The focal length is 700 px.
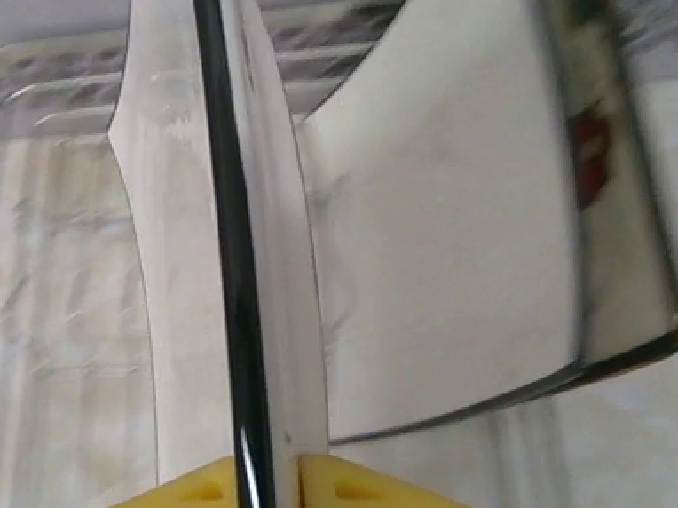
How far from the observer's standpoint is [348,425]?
0.38m

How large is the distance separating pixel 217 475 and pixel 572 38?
0.25 meters

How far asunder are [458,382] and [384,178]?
0.416 ft

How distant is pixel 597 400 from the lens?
1.402 ft

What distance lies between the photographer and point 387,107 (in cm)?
38.3

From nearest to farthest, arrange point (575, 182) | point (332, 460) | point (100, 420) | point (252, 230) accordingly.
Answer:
point (252, 230)
point (332, 460)
point (575, 182)
point (100, 420)

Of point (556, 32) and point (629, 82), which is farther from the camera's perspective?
point (556, 32)

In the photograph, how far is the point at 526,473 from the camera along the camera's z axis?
41.6 centimetres

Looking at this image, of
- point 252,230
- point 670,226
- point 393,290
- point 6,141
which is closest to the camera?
point 252,230

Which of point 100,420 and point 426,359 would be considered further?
point 100,420

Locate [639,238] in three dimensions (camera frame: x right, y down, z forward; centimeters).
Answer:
(9.8, -0.5, 23.9)

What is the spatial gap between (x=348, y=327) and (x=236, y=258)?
329 mm

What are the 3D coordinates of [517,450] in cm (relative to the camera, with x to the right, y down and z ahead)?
(10.3, 11.4, 42.1)

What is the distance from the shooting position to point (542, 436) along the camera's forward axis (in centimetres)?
42.3

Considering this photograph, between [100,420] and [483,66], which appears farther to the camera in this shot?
[100,420]

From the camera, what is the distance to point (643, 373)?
0.43 m

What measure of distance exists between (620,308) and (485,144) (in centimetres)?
9.6

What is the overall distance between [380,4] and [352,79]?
46mm

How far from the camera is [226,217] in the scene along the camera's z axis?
0.07m

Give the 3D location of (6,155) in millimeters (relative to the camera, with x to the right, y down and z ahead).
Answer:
(-258, -76, 517)

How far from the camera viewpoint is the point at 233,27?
0.239 ft

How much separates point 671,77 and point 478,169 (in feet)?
0.86

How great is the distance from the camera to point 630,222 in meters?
0.24
